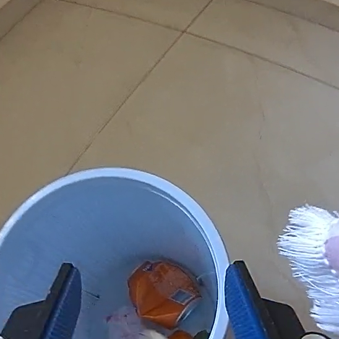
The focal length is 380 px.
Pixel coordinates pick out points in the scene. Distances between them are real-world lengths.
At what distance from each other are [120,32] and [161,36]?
107mm

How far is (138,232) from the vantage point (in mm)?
456

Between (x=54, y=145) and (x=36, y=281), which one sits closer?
(x=36, y=281)

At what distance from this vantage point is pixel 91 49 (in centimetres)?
85.9

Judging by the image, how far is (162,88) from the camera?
763mm

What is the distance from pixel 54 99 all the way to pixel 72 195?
1.544 ft

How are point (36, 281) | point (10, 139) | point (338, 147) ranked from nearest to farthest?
point (36, 281)
point (338, 147)
point (10, 139)

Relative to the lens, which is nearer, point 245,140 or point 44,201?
point 44,201

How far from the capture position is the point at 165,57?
2.640ft

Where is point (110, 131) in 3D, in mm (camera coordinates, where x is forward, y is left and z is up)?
(731, 115, 73)

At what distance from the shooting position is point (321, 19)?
74.8 centimetres

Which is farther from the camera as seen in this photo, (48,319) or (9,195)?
(9,195)

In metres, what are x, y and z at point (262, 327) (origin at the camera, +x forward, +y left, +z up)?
(0.085, -0.023, -0.038)

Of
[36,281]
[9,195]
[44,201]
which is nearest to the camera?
[44,201]

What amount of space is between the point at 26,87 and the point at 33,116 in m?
0.099

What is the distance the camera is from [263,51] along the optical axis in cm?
77.4

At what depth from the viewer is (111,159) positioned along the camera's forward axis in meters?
0.700

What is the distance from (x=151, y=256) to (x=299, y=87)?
1.478 feet

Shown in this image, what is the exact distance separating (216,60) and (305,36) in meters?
0.215

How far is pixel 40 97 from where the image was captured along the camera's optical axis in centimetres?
80.9

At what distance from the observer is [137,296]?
19.31 inches

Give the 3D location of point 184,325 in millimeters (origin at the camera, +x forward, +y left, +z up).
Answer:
(486, -21, -210)

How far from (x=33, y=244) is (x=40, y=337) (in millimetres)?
358
